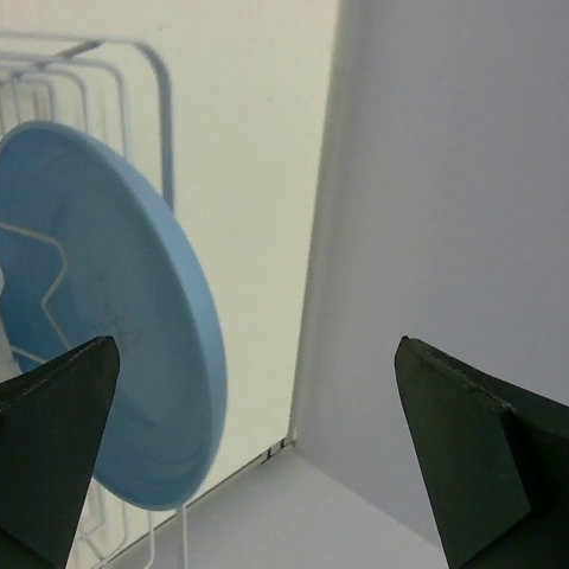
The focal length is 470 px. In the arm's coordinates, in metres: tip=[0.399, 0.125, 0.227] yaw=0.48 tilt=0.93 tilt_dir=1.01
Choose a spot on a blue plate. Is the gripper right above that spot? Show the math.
Blue plate: pixel (134, 285)
Going straight down, the gripper lands at: (181, 313)
Error right in the image ≈ 0.006 m (as if seen from straight overhead; perspective puts the point's pixel left of the landing spot)
Error up in the image ≈ -0.002 m
Image right, in the arm's axes = (cos(yaw), sin(yaw)) = (cos(0.48), sin(0.48)) = (0.887, 0.462)
Image up, in the arm's axes = (-sin(yaw), cos(yaw)) = (-0.462, 0.887)
Move = error right · image right + error up · image up = 0.006 · (0.887, 0.462) + (-0.002) · (-0.462, 0.887) = (0.006, 0.001) m
Target = tip + move = (0.399, 0.125) + (0.006, 0.001) = (0.405, 0.126) m
Length of the move = √(0.006² + 0.001²) = 0.006 m
Lined up (within 0.02 m)? 0.006 < 0.02, so yes
